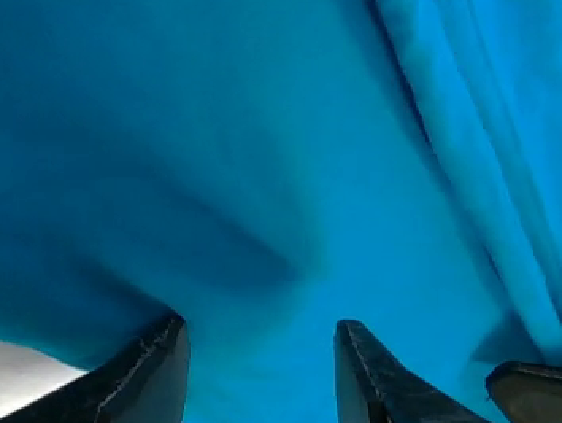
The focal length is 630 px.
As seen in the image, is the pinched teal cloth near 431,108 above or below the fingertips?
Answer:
Above
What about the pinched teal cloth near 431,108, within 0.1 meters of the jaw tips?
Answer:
Yep
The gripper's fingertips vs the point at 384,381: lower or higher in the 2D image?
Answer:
Higher
